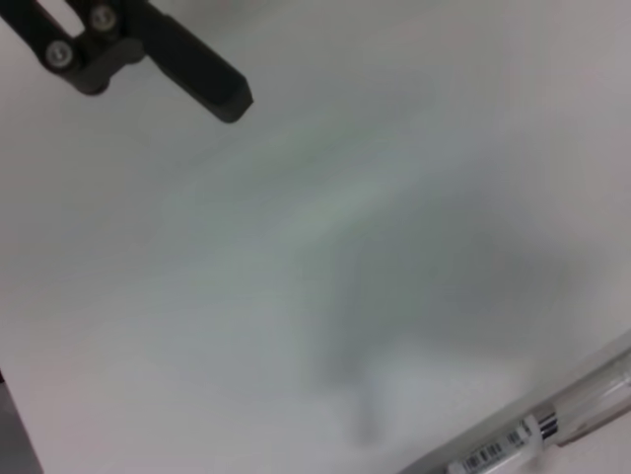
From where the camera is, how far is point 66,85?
0.784ft

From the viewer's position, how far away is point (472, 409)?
21.1 cm

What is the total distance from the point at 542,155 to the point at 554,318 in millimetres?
56

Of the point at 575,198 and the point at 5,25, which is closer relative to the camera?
the point at 575,198

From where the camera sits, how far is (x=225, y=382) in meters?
0.228

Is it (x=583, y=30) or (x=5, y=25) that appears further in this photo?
(x=5, y=25)

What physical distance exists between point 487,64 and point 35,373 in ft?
0.691

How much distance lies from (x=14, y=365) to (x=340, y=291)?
5.46 inches

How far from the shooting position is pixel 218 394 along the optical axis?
0.229 metres

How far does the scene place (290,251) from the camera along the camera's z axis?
0.731 ft

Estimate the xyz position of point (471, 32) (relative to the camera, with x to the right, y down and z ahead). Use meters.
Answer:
(0.052, -0.072, 0.209)

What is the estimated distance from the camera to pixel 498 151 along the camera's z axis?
0.208 meters

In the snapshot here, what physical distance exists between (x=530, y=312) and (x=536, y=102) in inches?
2.83

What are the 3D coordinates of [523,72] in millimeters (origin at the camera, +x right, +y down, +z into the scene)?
(69, -57, 206)

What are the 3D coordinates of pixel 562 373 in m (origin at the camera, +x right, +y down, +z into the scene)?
(0.082, 0.046, 0.205)

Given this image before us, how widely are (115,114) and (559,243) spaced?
17.2 cm

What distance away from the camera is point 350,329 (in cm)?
21.9

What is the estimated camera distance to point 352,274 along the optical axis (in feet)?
0.716

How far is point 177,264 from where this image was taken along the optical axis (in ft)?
0.760

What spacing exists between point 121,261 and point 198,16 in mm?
99
